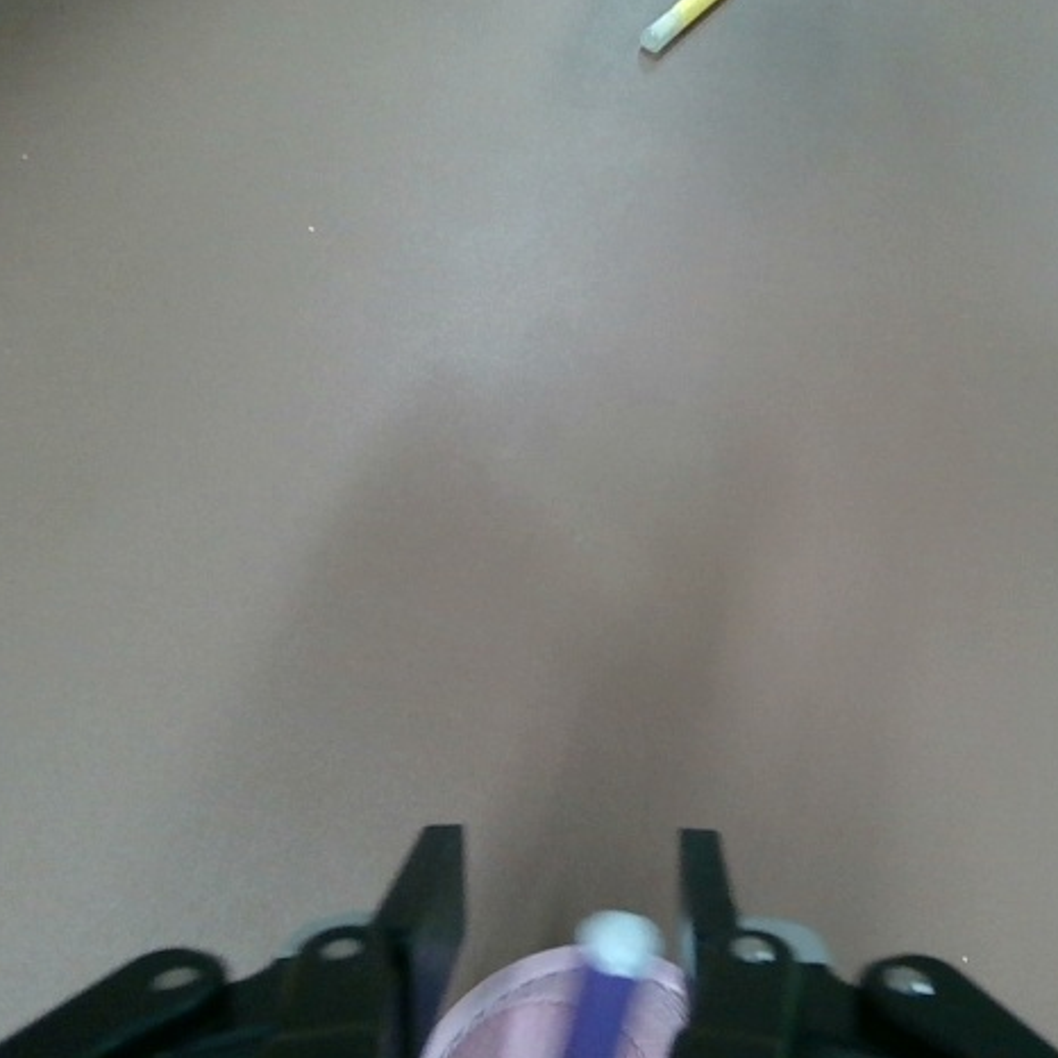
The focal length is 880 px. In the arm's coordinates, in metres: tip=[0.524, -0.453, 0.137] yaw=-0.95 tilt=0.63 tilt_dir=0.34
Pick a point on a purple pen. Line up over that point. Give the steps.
Purple pen: pixel (614, 1002)
Where the gripper would land: (510, 949)
Offset right in the picture ≈ 0.021 m
Offset up in the picture ≈ -0.017 m
Picture right, in the arm's axes = (cos(yaw), sin(yaw)) = (cos(-0.95), sin(-0.95)) = (0.582, -0.813)
Picture up, in the arm's axes = (-sin(yaw), cos(yaw)) = (0.813, 0.582)
Move = offset right × picture right + offset up × picture up = 0.021 × (0.582, -0.813) + (-0.017) × (0.813, 0.582) = (-0.002, -0.027) m
New position = tip + move = (0.524, -0.453) + (-0.002, -0.027) = (0.522, -0.480) m
Length of the move = √((-0.002)² + (-0.027)²) = 0.027 m
Lined up before moving (within 0.02 m)? 0.027 ≥ 0.02, so no
